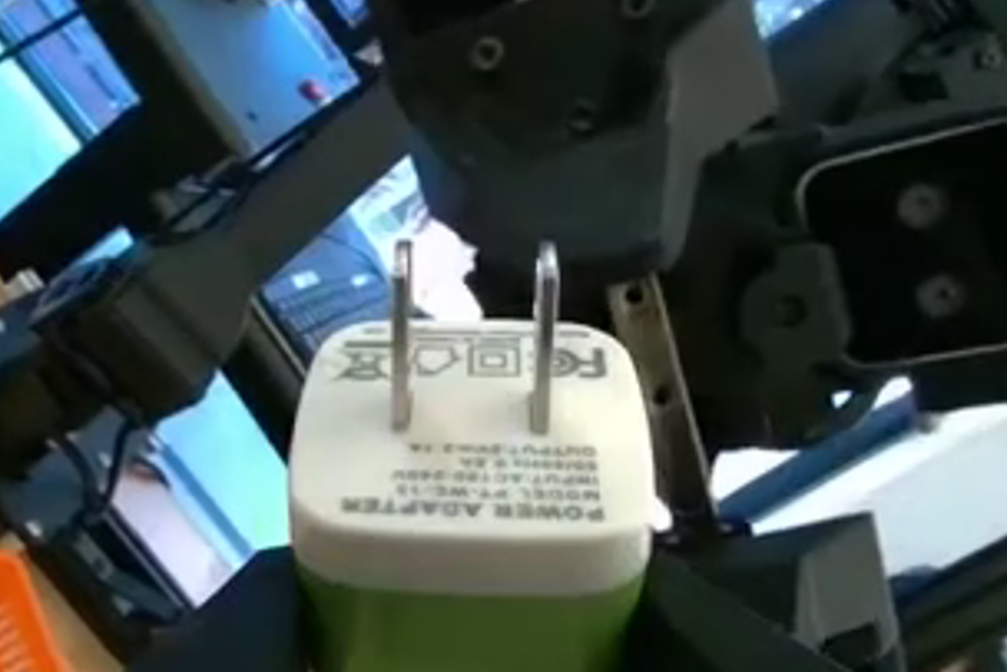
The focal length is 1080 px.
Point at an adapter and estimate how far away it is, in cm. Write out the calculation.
Location: (475, 554)
Edge pixels: (293, 519), (647, 519)
Size in the image = 647 - 293 = 354 px
Actual size ≈ 2.9 cm
Depth = focal length × actual size / size in the image = 1080 × 2.9 / 354 = 8.8 cm
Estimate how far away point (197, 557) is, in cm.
73.5
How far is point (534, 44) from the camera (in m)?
0.172
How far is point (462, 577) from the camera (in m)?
0.091
